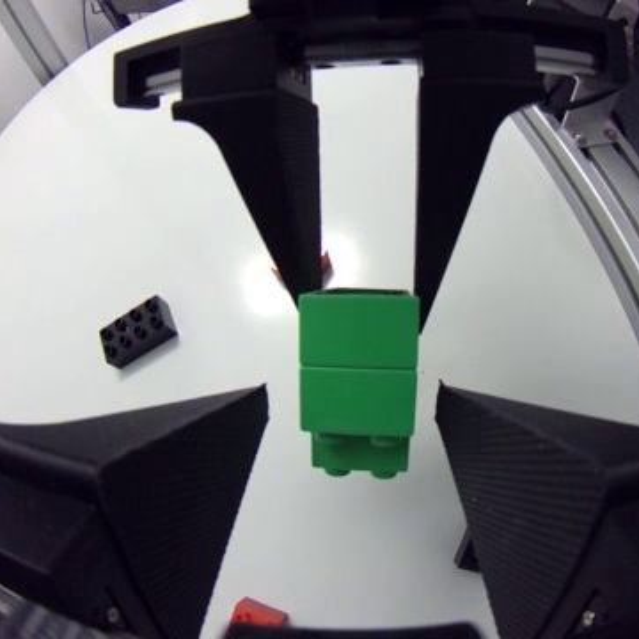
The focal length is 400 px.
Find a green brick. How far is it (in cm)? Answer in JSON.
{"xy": [357, 322], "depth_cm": 9.7}
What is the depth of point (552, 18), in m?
0.094
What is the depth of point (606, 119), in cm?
29.1
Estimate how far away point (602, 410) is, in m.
0.237
